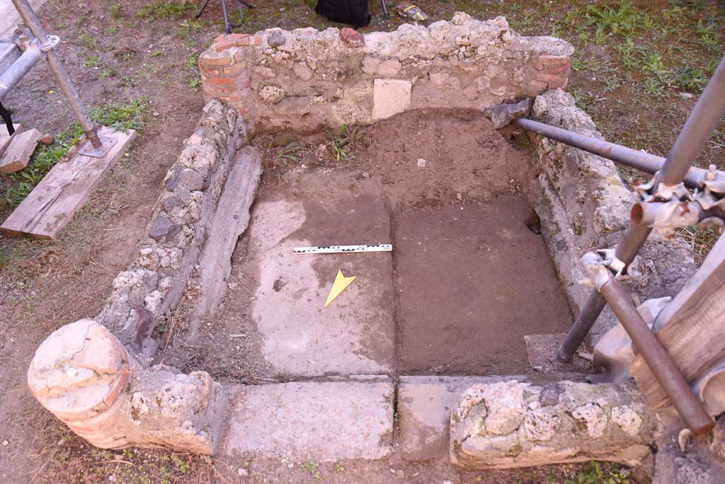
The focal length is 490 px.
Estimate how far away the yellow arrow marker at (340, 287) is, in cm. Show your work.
Edges: (340, 270), (324, 308)
Real span parallel to the image plane ≈ 31.5 cm
Span in the image = sqrt((340 - 324)^2 + (308 - 270)^2) = 41 px
Depth = focal length * real span / span in the image = 490 * 31.5 / 41 = 376.5 cm
